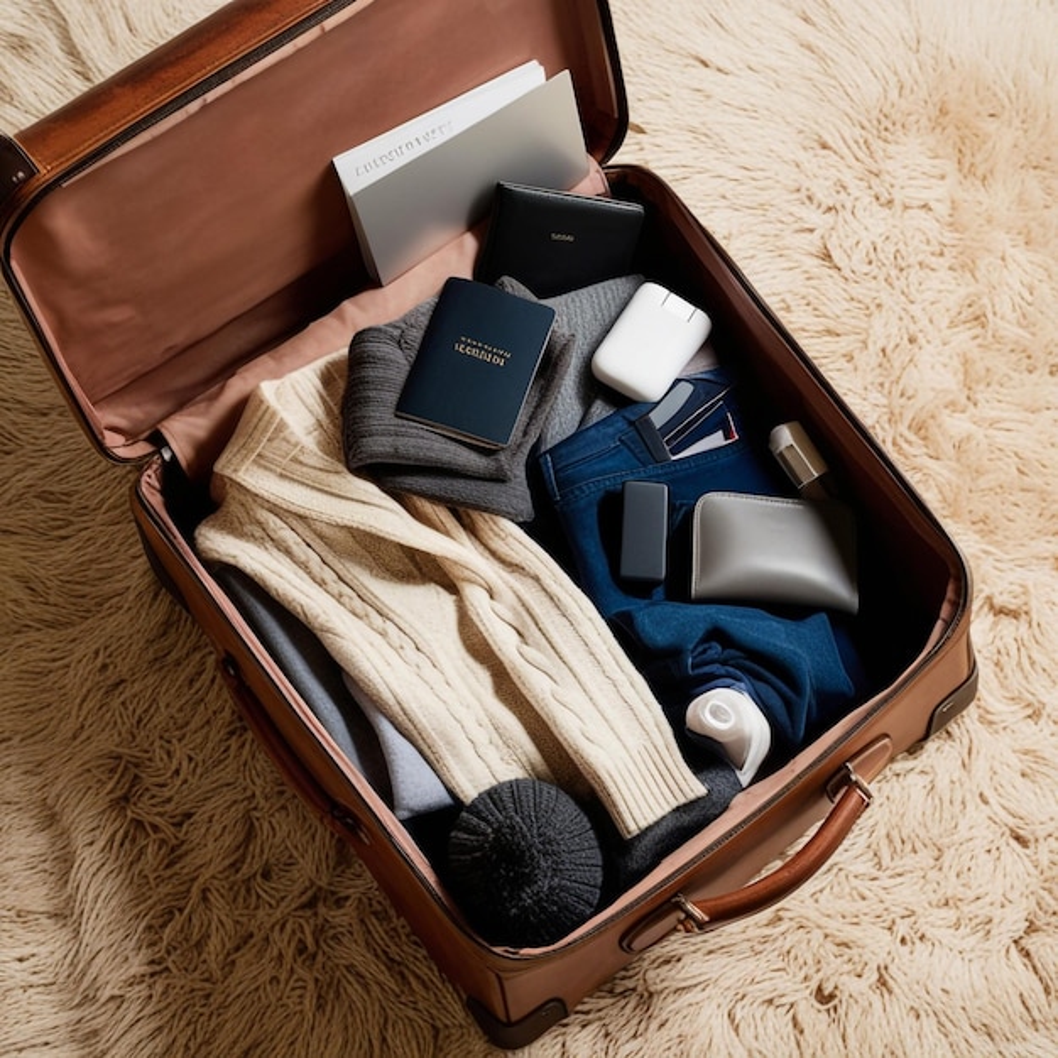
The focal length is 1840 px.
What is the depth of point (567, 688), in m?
1.474
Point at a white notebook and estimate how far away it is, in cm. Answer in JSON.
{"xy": [467, 176], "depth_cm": 156.6}
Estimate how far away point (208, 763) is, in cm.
164.3
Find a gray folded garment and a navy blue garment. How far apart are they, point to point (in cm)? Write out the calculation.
Gray folded garment: at (460, 458), depth ≈ 148.4 cm
Navy blue garment: at (665, 612), depth ≈ 150.4 cm
Difference in the image plane ≈ 20.8 cm
Depth difference = 150.4 − 148.4 = 2.0 cm
Total distance = √(difference in the image plane² + depth difference²) = √(20.8² + 2.0²) = 20.9 cm
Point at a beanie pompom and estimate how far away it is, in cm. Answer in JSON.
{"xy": [524, 864], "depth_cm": 137.8}
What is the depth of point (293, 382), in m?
1.511
